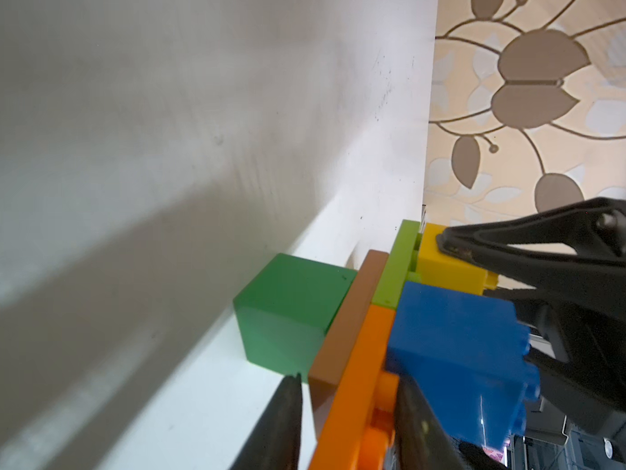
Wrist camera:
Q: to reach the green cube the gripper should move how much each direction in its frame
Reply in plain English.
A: To bring the fingertips to the green cube, the gripper must move 0.021m to the left, 0.013m up and 0.021m forward.
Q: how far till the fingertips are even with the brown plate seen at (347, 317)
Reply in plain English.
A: Along the gripper's pointing direction, the brown plate seen at (347, 317) lies ahead of the fingertips by 0.016m.
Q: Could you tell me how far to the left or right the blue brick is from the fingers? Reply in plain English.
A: I need to move sideways to line up with the blue brick, and the move is 0.032m to the right.
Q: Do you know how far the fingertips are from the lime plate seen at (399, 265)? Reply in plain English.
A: From the end effector fingertips to the lime plate seen at (399, 265) it is 0.050m.
